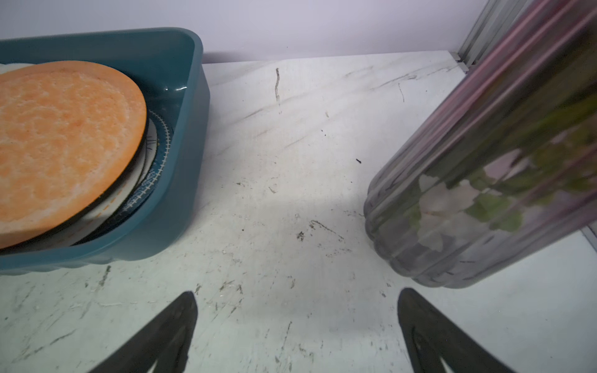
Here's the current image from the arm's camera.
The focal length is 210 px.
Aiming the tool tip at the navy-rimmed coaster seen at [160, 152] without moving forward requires 15 cm left and 1 cm up.
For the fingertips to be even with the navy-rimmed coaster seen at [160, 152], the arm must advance 16 cm.
